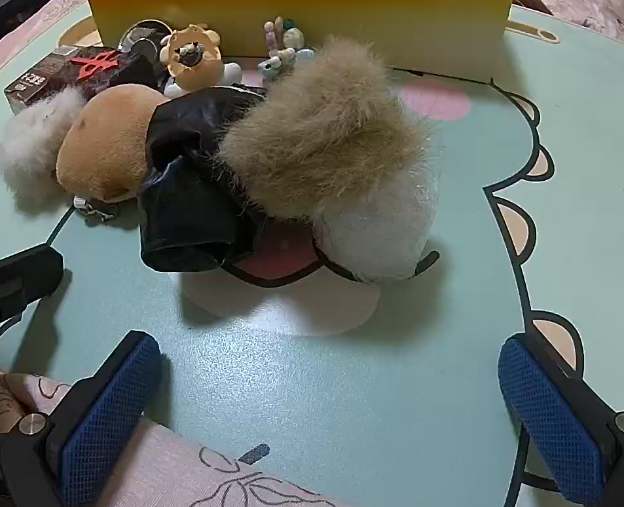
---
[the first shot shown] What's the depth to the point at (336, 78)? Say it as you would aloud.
eight centimetres
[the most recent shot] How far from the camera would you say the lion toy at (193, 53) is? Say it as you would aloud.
fourteen centimetres
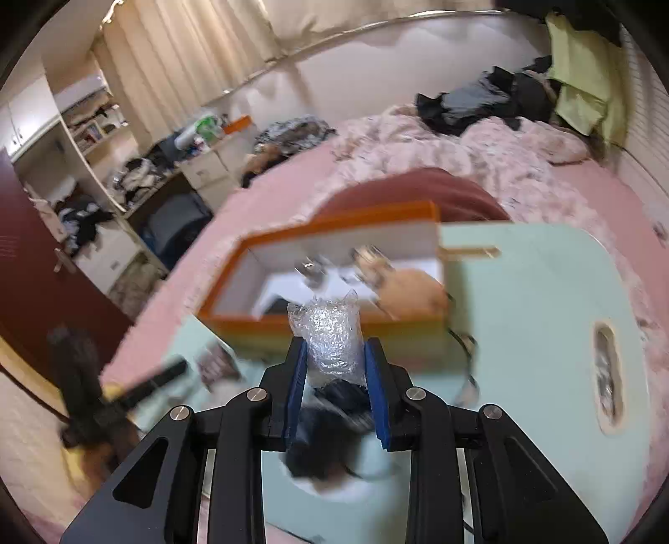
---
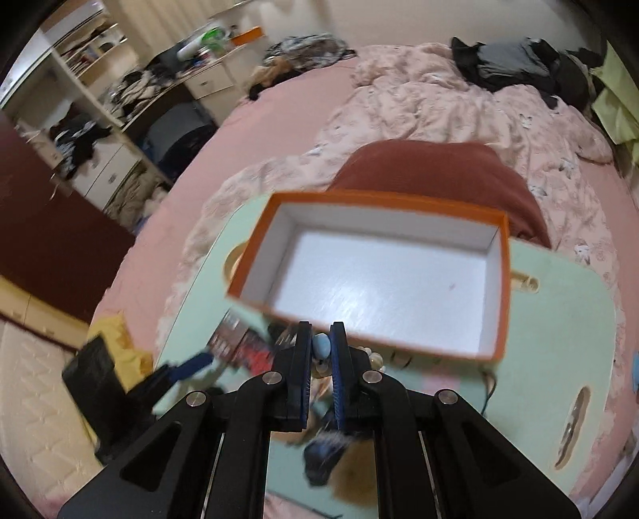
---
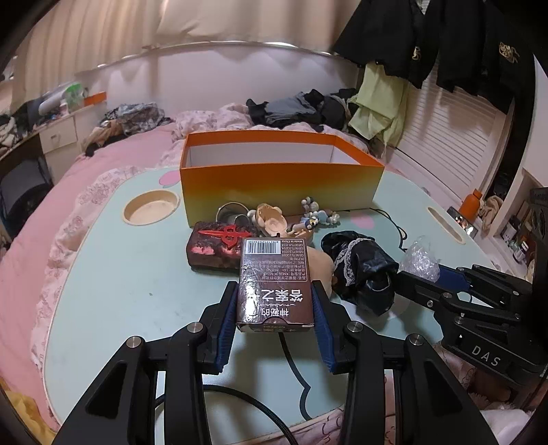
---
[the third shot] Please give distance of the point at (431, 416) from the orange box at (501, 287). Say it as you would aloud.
sixteen centimetres
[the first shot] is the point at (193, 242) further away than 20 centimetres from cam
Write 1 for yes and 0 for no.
0
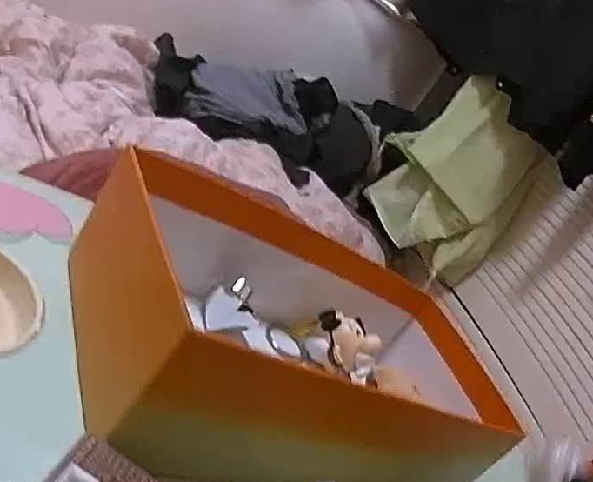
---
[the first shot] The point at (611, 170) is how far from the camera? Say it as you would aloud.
fifteen centimetres
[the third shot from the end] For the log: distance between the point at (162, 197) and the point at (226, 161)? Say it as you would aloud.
one hundred eighteen centimetres
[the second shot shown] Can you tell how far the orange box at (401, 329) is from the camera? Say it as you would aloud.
seventeen centimetres
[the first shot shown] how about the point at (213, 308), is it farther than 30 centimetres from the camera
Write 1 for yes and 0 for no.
0
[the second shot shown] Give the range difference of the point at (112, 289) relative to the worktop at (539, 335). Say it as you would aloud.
one hundred twenty centimetres
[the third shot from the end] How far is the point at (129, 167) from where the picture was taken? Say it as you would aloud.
one hundred thirty-one centimetres
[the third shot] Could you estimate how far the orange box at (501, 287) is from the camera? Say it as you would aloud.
sixteen centimetres
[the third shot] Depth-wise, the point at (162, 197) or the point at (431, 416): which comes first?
the point at (431, 416)
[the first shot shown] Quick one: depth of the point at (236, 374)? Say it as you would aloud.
eleven centimetres
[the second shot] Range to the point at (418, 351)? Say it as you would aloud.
nineteen centimetres
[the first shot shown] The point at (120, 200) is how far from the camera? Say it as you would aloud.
fourteen centimetres
